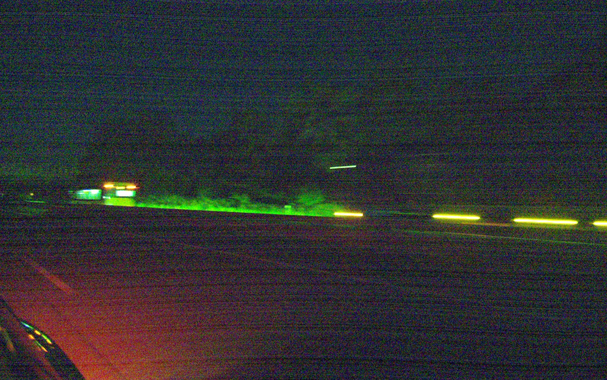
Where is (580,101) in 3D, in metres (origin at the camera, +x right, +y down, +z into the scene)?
(19.16, -5.79, 21.43)

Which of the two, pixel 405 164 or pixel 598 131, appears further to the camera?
pixel 405 164

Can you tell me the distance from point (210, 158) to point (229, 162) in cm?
864

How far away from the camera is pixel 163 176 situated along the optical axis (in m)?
61.1

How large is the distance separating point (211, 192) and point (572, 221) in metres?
48.1

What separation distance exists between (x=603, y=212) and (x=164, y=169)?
73.6 m

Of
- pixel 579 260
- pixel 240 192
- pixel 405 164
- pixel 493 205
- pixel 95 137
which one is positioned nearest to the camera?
pixel 579 260

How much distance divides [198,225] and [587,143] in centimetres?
1296

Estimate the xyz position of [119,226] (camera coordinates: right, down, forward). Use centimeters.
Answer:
(-828, 170, 1455)

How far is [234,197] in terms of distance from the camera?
48601 millimetres

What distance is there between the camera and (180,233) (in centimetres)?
1121

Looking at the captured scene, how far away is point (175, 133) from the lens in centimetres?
7090

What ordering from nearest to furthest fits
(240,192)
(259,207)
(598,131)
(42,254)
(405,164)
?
(42,254) → (598,131) → (405,164) → (259,207) → (240,192)

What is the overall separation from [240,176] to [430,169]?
50976 mm

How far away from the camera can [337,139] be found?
126 ft

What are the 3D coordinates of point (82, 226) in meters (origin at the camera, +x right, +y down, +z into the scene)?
(-10.82, 1.82, 15.75)

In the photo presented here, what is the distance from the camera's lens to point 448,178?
13.0 metres

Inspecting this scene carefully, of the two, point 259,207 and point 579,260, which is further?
point 259,207

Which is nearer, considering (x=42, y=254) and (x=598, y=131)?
(x=42, y=254)

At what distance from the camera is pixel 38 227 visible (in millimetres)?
15309

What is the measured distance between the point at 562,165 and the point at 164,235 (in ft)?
45.7

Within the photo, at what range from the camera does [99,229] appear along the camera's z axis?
1418 cm

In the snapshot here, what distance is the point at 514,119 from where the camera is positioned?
29.3 m
